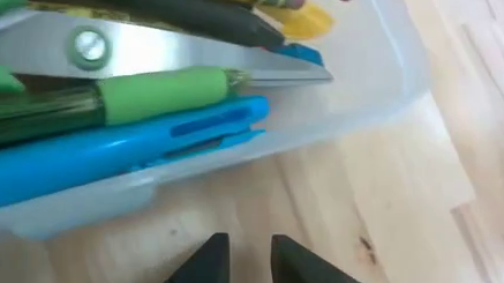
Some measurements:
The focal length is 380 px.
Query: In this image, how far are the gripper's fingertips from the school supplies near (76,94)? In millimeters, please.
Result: 63 mm, roughly.
